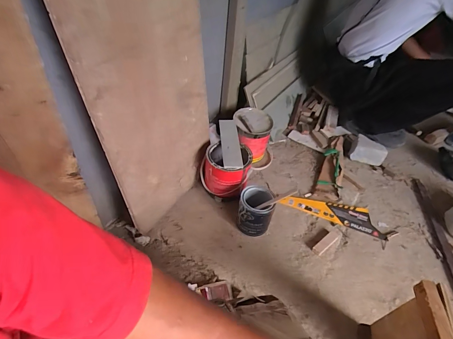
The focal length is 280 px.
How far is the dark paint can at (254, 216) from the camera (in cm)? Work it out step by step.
Edge pixels: (256, 185), (256, 236)
Actual size ~ 16.2 cm
Apparent size = 236 - 185 = 51 px
Depth = focal length * actual size / apparent size = 280 * 16.2 / 51 = 88.9 cm
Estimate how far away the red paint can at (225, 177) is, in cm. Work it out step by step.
Edge pixels: (220, 142), (220, 197)
Actual size ~ 19.2 cm
Apparent size = 197 - 142 = 55 px
Depth = focal length * actual size / apparent size = 280 * 19.2 / 55 = 97.7 cm
